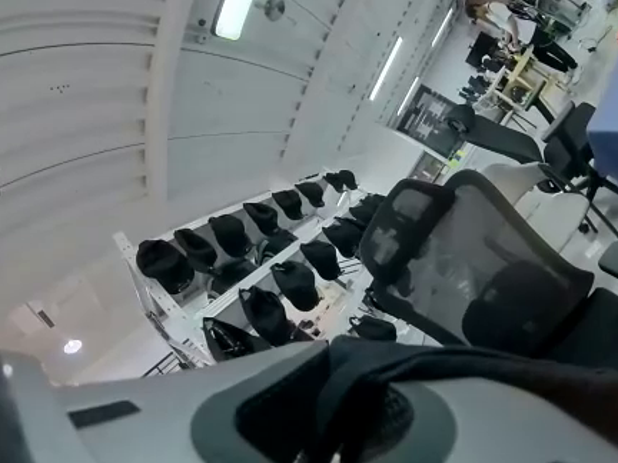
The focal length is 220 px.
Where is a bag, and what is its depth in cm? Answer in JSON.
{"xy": [293, 279], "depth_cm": 91.2}
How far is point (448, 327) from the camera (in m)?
0.630
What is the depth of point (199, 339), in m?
0.628
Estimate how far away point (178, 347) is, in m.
0.919
